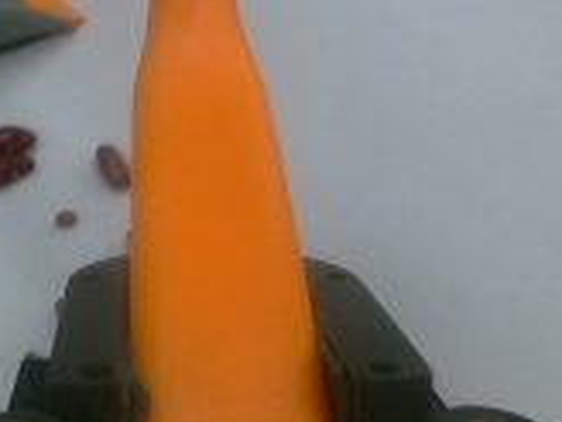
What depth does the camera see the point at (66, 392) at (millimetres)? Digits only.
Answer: 73
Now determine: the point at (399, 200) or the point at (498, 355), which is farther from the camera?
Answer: point at (399, 200)
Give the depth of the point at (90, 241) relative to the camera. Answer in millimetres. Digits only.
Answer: 189
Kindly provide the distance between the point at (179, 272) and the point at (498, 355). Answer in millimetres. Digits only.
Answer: 127
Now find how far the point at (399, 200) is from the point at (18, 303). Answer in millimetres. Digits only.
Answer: 111
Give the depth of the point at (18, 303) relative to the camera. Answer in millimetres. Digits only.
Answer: 171
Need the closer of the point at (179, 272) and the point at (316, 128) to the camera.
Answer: point at (179, 272)
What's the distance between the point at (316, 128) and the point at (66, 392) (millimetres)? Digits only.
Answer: 173
